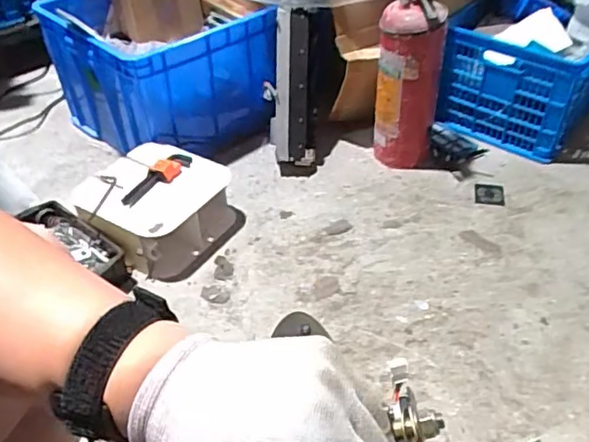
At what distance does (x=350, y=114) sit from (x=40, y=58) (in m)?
0.920

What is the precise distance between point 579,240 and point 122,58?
0.992 m

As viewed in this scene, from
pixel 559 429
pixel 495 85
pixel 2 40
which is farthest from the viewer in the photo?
pixel 2 40

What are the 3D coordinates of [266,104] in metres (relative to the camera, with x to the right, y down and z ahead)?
(-0.065, -0.275, 1.364)

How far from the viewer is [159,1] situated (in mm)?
1246

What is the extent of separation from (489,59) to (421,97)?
0.841 ft

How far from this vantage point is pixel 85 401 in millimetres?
288

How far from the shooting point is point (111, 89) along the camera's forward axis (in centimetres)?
129.6

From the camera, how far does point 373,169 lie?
4.510ft

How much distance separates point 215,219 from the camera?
3.980ft

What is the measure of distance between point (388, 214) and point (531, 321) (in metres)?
0.392

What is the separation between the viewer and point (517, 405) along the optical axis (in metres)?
0.877

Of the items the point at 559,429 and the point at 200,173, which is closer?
the point at 559,429

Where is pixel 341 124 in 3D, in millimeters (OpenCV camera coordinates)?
(116, -237, 1407)

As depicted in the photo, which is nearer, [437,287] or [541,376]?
[541,376]

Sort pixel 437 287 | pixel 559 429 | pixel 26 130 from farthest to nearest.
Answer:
pixel 26 130 → pixel 437 287 → pixel 559 429

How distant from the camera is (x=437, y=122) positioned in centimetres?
145.9

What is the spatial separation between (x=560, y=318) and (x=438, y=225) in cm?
31.9

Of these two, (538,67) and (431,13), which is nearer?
(431,13)

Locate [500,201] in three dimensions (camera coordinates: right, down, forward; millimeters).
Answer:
(464, -43, 1261)

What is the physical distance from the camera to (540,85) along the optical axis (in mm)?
1275

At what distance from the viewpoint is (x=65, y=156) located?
1.432m

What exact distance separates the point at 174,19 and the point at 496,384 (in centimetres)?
97.8
